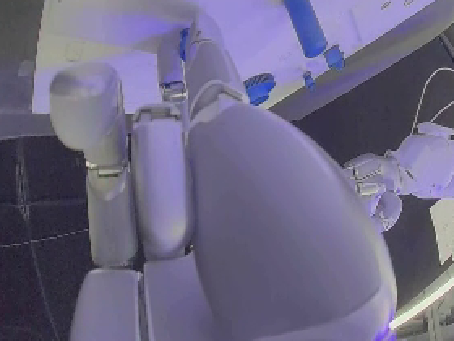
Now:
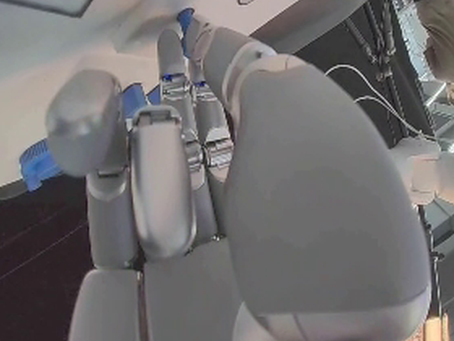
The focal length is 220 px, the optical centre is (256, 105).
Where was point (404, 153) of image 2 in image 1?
out of view
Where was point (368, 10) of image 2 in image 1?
out of view
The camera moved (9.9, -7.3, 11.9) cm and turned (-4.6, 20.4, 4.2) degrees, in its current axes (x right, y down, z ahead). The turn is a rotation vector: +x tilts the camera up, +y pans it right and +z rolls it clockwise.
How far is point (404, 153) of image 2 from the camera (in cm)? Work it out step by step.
Match in image 1: out of view, so can't triangulate
Estimated depth ≈ 40.8 cm
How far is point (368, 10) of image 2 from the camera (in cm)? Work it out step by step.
Match in image 1: out of view, so can't triangulate
Estimated depth ≈ 68.2 cm
